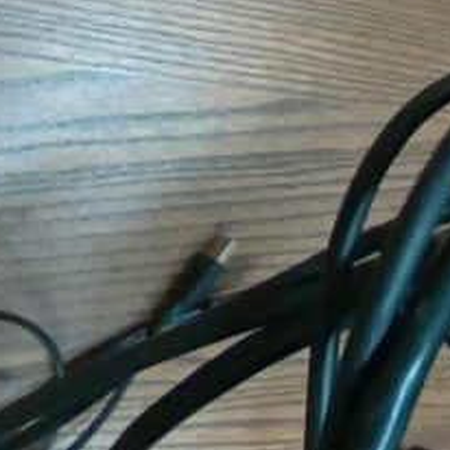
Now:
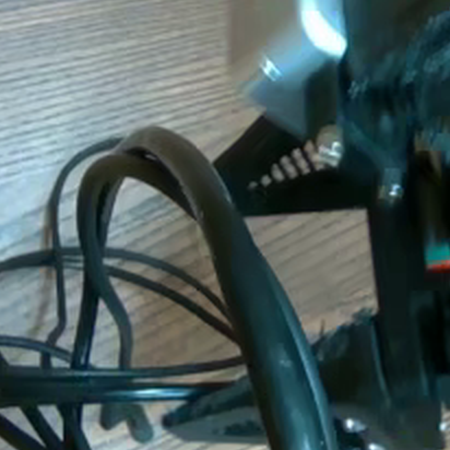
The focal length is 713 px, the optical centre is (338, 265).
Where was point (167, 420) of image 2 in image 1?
moved
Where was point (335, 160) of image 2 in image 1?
moved
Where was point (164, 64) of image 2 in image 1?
[326, 24]
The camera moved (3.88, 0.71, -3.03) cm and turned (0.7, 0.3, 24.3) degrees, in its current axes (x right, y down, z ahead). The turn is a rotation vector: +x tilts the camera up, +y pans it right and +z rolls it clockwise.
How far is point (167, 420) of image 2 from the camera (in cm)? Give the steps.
Same point in image 1: it moved, so can't triangulate
Estimated depth ≈ 21.6 cm
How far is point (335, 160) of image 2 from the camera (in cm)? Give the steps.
Same point in image 1: it moved, so can't triangulate
Estimated depth ≈ 14.7 cm
